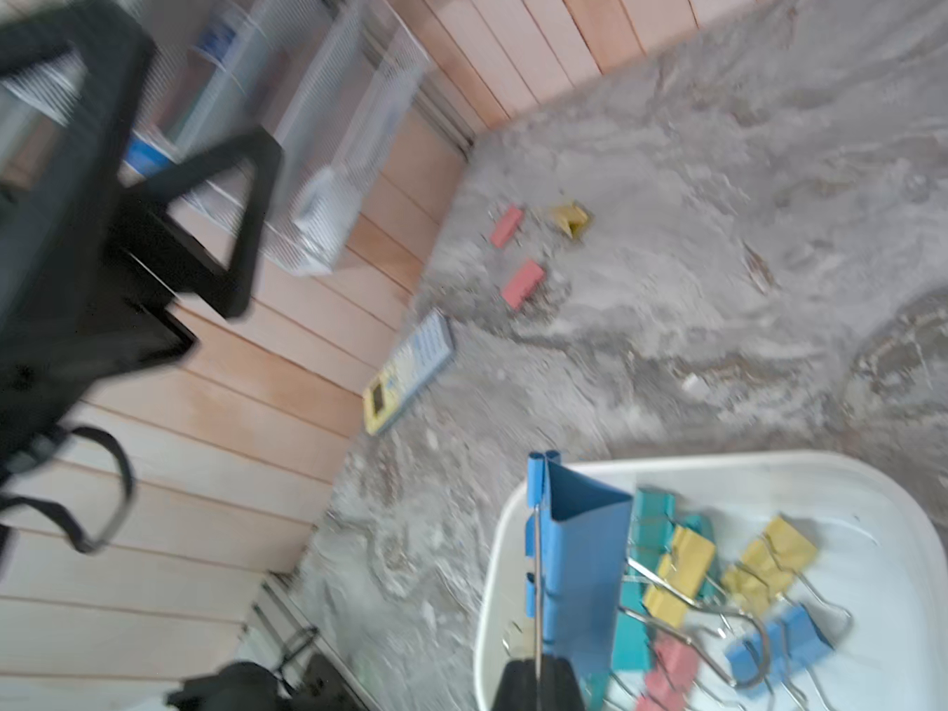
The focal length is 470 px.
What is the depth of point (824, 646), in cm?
23.9
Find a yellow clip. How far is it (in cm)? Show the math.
Pixel: (761, 571)
Endpoints: (739, 598), (799, 532)
Span in pixels = √((799 - 739)² + (598 - 532)²) = 89 px
Real span ≈ 4.9 cm
Depth = focal length · real span / span in pixels = 470 · 4.9 / 89 = 25.9 cm
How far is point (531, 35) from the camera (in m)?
0.64
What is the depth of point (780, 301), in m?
0.34
